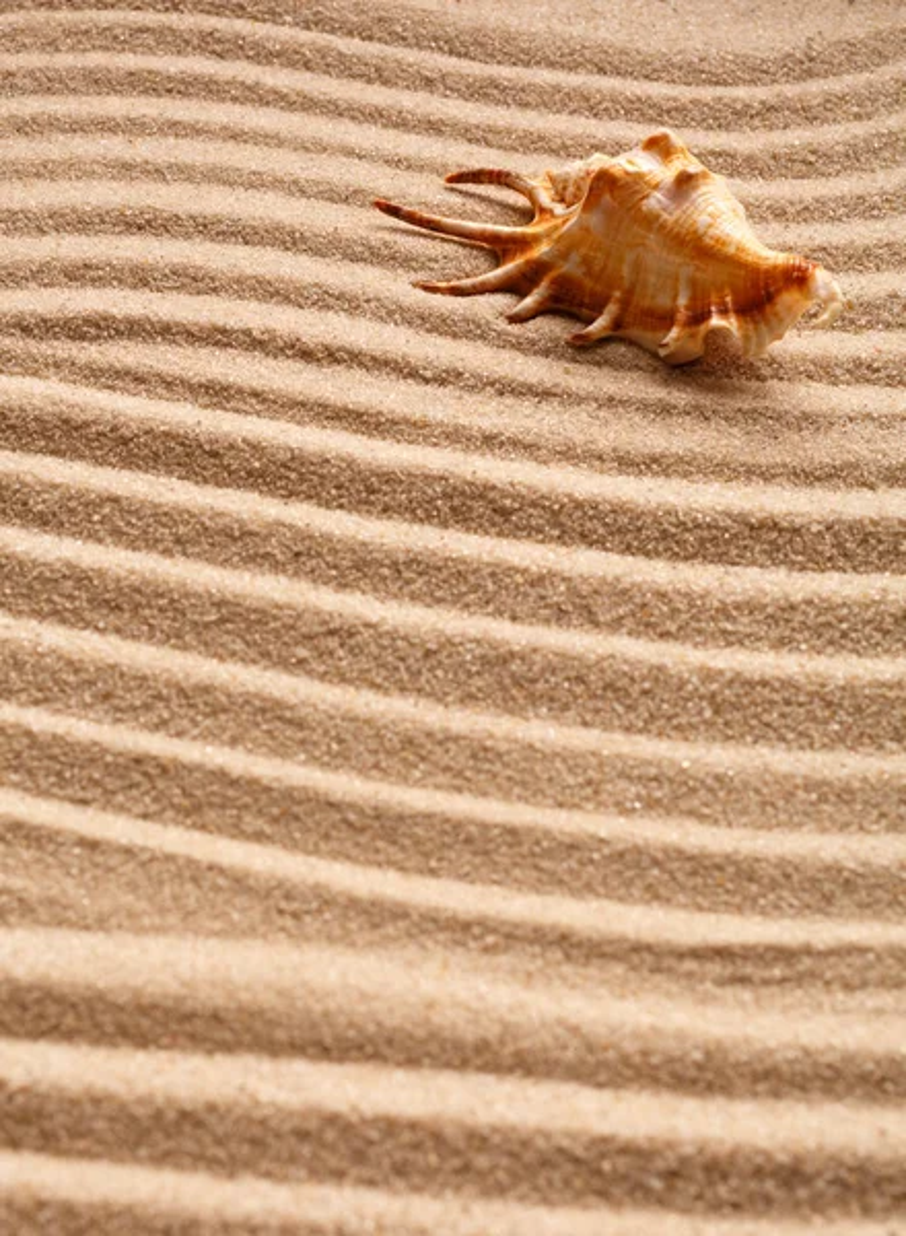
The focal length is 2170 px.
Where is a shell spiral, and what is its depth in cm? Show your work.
Pixel: (639, 254)
Edge pixels: (375, 204), (841, 295)
Size in the image = √((841 − 375)² + (295 − 204)²) = 475 px
Real size ≈ 12.5 cm
Depth = focal length × real size / size in the image = 2170 × 12.5 / 475 = 57.1 cm
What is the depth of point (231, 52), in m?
0.657
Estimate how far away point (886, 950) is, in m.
0.479
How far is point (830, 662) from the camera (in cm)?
52.2
